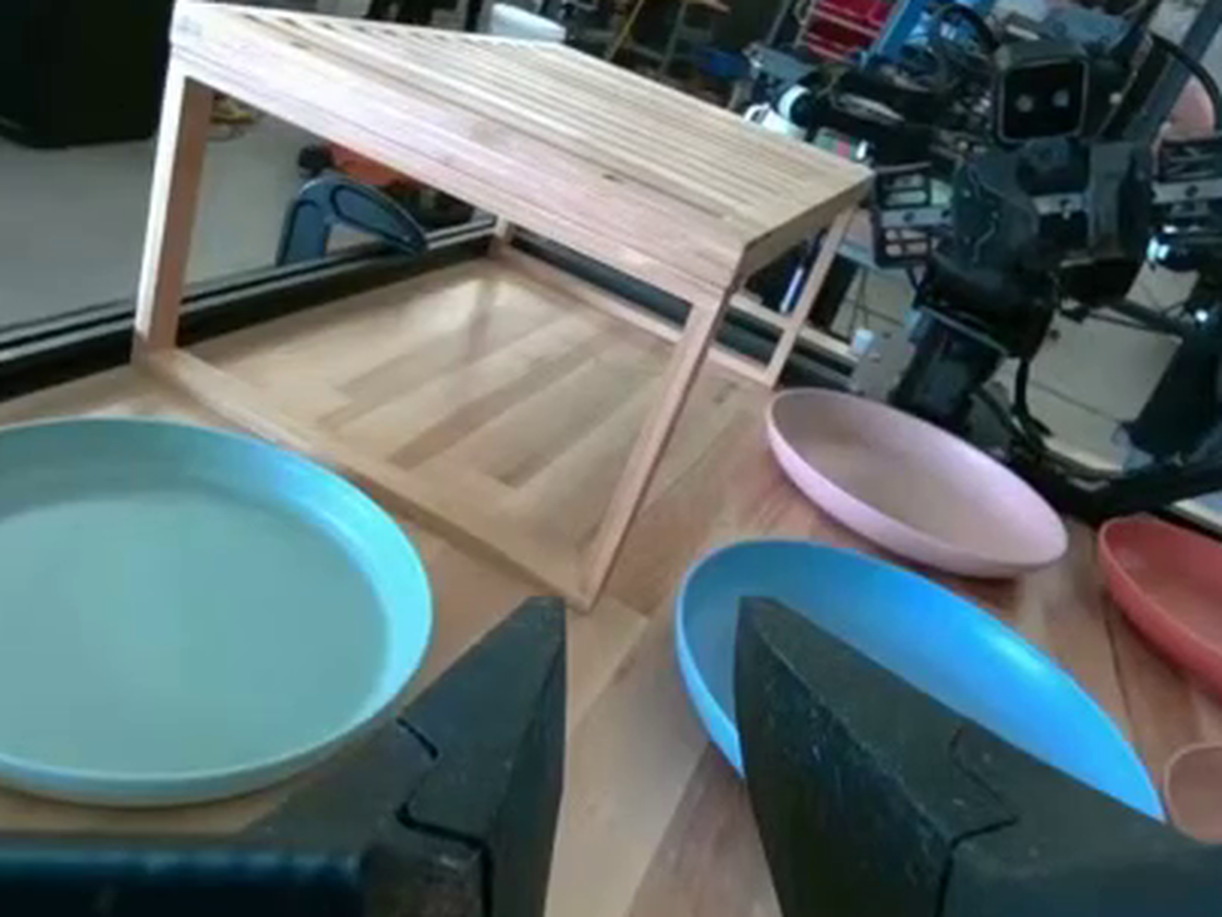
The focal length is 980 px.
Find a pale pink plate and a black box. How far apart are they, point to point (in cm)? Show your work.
Pale pink plate: at (890, 476), depth ≈ 65.5 cm
Black box: at (71, 65), depth ≈ 304.2 cm
Offset across the image ≈ 219.2 cm
Depth offset = 304.2 - 65.5 = 238.7 cm
Distance = √(offset across the image² + depth offset²) = √(219.2² + 238.7²) = 324.1 cm
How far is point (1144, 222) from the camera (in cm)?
51.9
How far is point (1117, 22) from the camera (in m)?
0.547
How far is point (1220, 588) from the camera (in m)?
0.652
